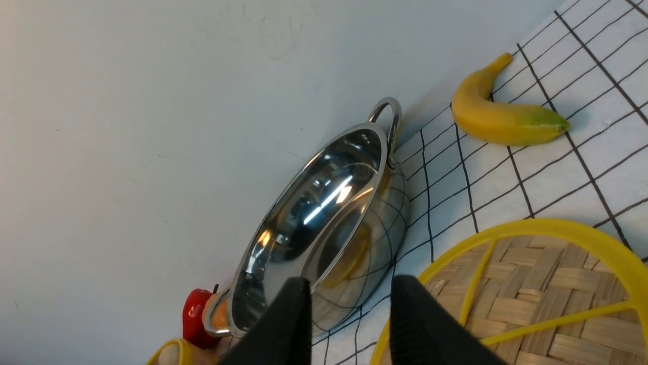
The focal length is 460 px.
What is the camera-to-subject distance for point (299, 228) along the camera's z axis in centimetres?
64.7

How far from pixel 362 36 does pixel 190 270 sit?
0.487m

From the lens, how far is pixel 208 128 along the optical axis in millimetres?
629

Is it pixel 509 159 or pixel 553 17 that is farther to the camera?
pixel 553 17

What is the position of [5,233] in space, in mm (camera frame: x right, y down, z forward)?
(-542, 70, 761)

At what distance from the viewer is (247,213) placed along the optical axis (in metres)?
0.708

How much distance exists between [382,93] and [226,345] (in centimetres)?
44.2

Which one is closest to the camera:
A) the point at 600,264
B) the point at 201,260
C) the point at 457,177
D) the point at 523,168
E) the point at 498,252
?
the point at 600,264

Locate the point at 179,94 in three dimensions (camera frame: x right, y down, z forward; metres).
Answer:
(-0.202, -0.127, 0.602)

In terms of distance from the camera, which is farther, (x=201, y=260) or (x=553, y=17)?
(x=201, y=260)

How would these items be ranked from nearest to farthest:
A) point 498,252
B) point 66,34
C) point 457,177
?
1. point 498,252
2. point 457,177
3. point 66,34

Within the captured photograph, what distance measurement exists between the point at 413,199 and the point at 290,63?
22.8 centimetres

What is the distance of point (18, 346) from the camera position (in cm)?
94.9

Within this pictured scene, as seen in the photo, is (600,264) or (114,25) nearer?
(600,264)

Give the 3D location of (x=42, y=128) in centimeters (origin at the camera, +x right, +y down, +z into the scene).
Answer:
(-40.6, -8.8, 64.3)

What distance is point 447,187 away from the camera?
1.555ft

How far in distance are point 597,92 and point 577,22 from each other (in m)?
0.126

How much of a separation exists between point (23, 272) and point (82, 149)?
1.046ft

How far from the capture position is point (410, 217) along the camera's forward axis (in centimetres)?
49.2

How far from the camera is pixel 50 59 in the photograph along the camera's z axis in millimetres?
584

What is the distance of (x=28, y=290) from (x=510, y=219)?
85.8 centimetres

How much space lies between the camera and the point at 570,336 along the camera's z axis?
0.799ft

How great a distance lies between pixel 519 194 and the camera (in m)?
0.382
